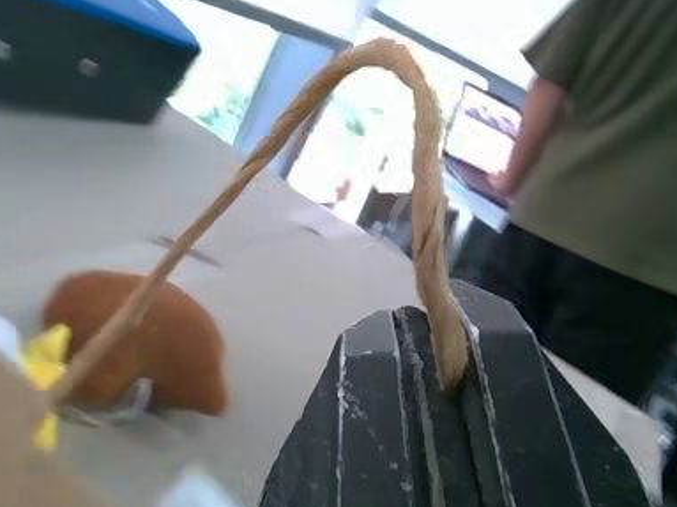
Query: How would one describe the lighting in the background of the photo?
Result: The background is strongly overexposed by bright light coming through the windows.
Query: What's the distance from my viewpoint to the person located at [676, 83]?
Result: About 1053 mm.
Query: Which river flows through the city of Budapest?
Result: The Danube flows through Budapest.
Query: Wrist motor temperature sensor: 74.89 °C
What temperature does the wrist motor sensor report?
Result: 74.89 °C
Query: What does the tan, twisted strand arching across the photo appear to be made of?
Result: Natural plant fibre, such as jute
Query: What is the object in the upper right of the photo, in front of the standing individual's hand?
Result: An open laptop
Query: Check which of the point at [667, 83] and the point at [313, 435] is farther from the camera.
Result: The point at [667, 83].
